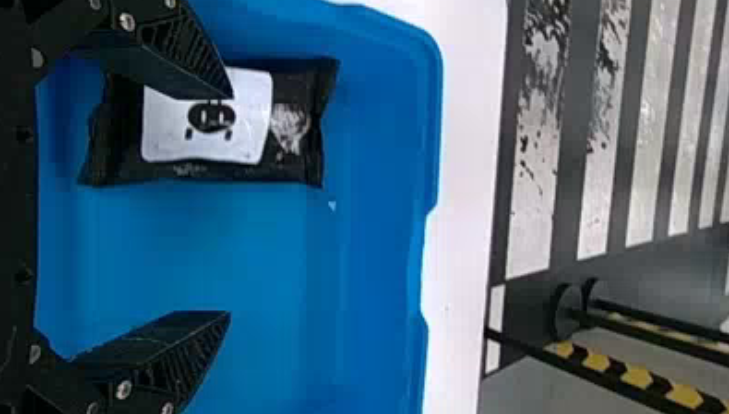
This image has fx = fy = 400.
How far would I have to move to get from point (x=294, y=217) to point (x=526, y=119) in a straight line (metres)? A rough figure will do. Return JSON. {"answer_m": 1.8}
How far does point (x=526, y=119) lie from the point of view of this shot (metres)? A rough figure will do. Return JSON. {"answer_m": 1.8}
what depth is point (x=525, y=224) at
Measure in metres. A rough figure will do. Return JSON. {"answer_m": 1.9}
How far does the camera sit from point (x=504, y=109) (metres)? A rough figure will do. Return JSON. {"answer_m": 1.7}
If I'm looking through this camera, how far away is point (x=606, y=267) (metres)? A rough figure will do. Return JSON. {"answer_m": 2.6}
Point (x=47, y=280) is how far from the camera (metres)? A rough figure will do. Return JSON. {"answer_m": 0.2}
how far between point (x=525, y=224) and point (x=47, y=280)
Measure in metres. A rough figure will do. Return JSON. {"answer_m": 1.9}
